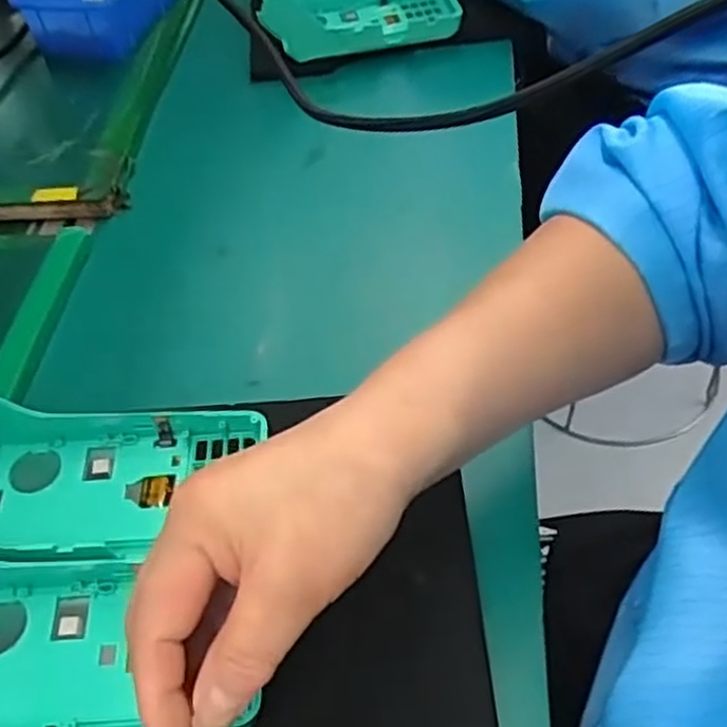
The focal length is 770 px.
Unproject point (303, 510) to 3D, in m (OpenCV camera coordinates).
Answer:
(-0.018, 0.045, 0.235)

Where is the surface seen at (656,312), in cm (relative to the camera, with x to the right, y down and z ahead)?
(12.0, -2.1, 31.8)

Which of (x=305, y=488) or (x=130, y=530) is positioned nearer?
(x=305, y=488)

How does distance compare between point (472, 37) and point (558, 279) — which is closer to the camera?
point (558, 279)

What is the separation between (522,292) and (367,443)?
0.309 ft

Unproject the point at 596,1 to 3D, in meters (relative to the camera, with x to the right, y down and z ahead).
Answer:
(0.182, -0.282, 0.607)

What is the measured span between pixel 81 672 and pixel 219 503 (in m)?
0.15

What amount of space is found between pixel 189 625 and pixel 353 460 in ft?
0.24

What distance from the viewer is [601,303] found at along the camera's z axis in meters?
0.30

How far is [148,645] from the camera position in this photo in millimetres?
235

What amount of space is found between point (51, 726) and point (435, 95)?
0.54 metres

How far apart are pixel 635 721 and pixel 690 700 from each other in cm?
1.9

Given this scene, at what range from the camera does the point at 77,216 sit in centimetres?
54.7

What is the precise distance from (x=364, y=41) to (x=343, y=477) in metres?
0.50

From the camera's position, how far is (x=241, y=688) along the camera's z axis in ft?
0.79

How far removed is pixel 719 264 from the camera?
30.6cm

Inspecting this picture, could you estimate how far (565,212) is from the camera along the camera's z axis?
33.5 cm

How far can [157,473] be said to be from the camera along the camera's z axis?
0.39m

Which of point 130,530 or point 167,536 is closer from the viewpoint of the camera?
point 167,536

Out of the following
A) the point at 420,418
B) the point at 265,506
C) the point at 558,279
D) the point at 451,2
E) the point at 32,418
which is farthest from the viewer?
the point at 451,2

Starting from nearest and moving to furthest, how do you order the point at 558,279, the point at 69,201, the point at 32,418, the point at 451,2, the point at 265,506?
the point at 265,506
the point at 558,279
the point at 32,418
the point at 69,201
the point at 451,2

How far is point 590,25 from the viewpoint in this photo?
25.20 inches

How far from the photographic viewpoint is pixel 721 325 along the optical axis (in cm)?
32.6
